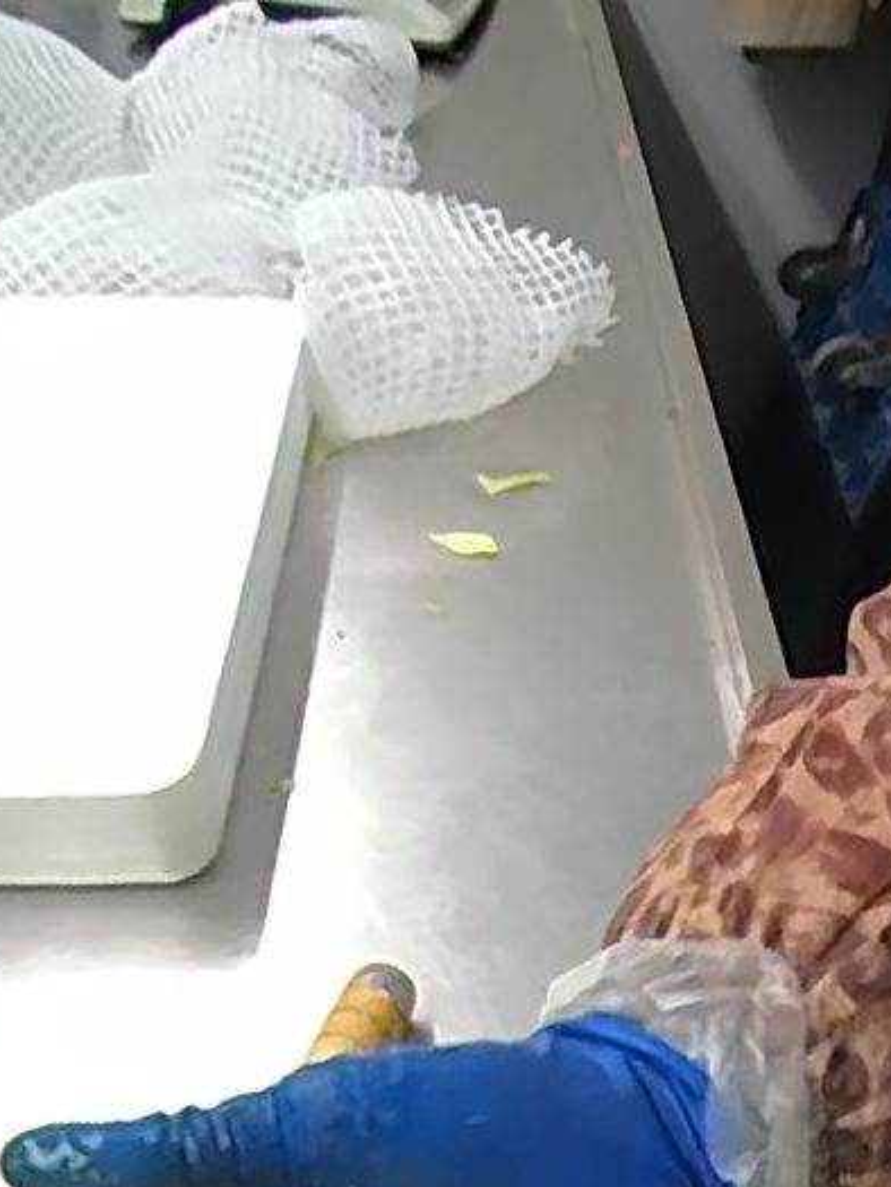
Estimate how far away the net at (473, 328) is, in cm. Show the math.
Edges: (295, 297), (616, 297)
True size ≈ 17.1 cm
Size in pixels = 616 - 295 = 321 px
Focal length ≈ 1430 px
Distance from the camera = focal length · true size / size in pixels = 1430 · 17.1 / 321 = 76.2 cm
